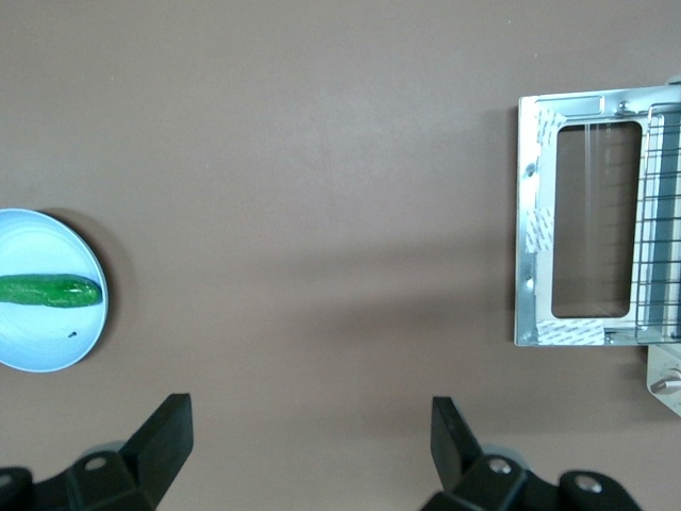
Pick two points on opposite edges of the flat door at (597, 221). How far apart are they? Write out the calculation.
Real size ≈ 28.8 cm
Opposite edges: (597, 92), (597, 345)
Size in the image = 345 - 92 = 253 px
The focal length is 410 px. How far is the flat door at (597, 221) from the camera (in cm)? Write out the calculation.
Depth = focal length · real size / size in the image = 410 · 28.8 / 253 = 46.7 cm
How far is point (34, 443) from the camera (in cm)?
61.8
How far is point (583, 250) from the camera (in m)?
0.507
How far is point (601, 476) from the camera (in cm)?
9.0
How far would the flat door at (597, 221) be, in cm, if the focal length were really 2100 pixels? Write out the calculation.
Depth = focal length · real size / size in the image = 2100 · 28.8 / 253 = 239.1 cm
